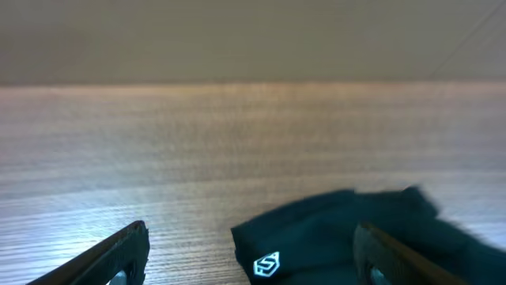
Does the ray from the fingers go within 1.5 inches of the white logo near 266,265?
No

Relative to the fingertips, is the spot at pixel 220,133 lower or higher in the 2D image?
The spot at pixel 220,133 is higher in the 2D image.

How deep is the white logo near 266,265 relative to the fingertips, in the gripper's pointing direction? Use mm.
47 millimeters more.

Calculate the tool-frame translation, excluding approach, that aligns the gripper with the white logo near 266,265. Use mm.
Move the gripper 10 millimeters right and 77 millimeters down.

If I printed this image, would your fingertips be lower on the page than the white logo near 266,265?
No.

